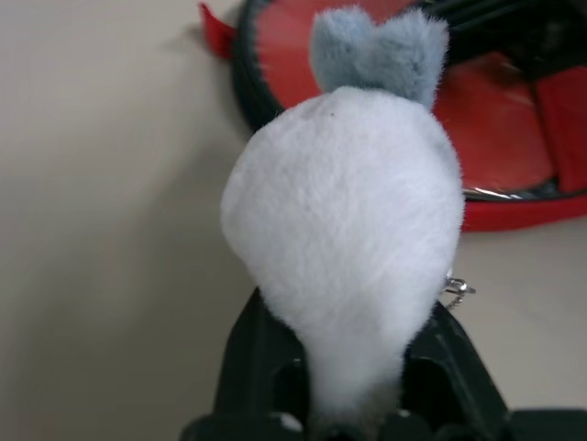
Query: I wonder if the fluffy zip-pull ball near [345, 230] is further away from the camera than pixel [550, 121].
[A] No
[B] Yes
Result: A
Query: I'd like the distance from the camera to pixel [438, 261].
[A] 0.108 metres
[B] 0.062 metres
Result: B
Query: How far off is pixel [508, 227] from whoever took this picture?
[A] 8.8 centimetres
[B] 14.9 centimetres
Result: B
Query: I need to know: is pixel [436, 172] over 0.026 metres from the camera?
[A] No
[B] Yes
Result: B
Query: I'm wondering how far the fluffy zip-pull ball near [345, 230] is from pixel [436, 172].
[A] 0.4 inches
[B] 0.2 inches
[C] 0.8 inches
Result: C
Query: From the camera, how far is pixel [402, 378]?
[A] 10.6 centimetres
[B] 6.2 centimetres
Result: B
